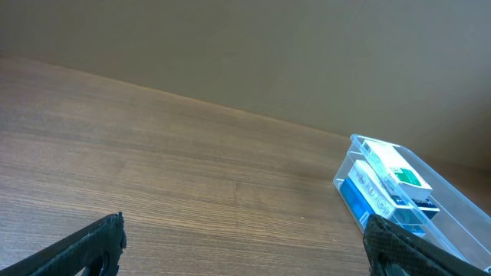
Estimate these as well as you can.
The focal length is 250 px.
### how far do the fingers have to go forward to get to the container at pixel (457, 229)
18.9 cm

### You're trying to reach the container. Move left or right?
right

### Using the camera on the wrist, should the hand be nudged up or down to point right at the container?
down

